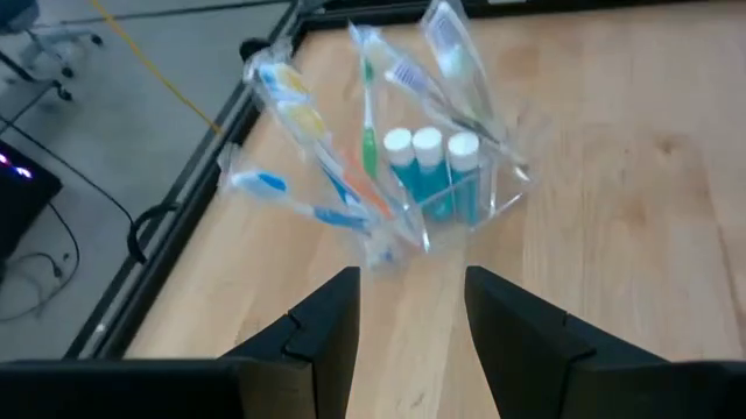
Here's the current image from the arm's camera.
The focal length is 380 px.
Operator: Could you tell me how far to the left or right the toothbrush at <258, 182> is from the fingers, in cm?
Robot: 7 cm left.
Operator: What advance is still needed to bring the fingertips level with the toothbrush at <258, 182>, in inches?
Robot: About 4 in.
